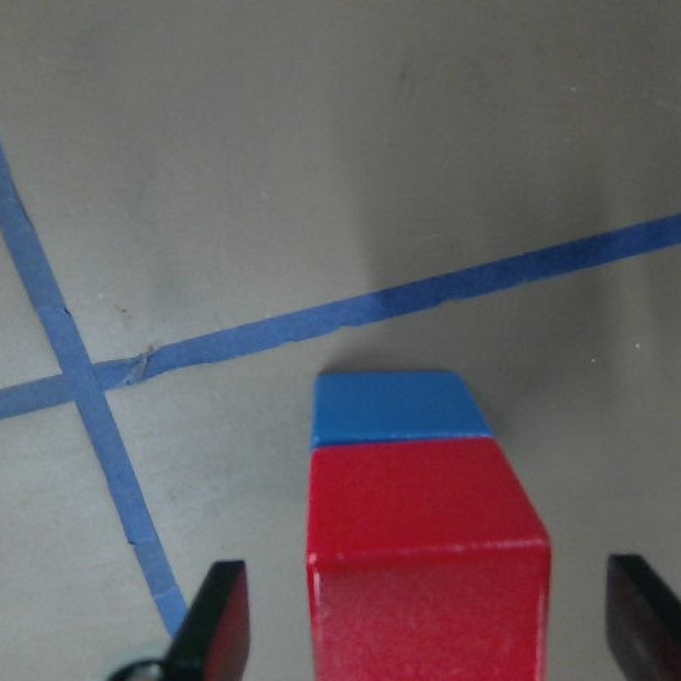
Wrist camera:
Query: Up or down relative to the camera picture to get the arm pointing at the red block? Reply in plain English.
Result: Pointing the TCP at the red block means moving it in the image up.
